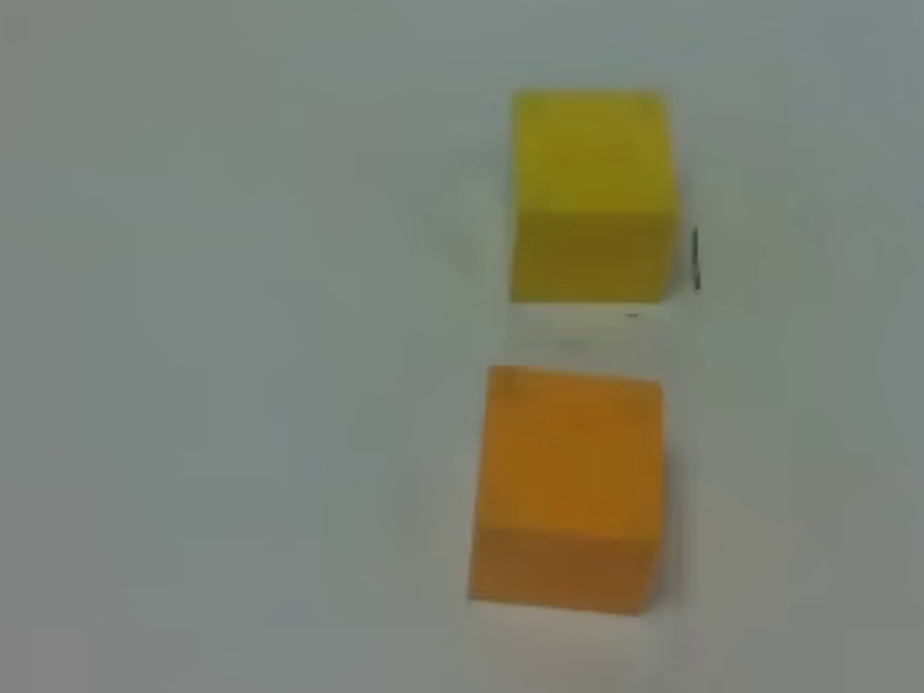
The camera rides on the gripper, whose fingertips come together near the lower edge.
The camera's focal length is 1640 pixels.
How far is the orange cube @ (565, 489) from my fingertips? Answer: 23.8 centimeters in a straight line.
Robot self-check: advance 60 centimeters in gripper direction; still short of the yellow cube @ (592, 195)? Answer: no
Is the robot's tool lined up with the yellow cube @ (592, 195), allowing 5 centimeters of error? Answer: no
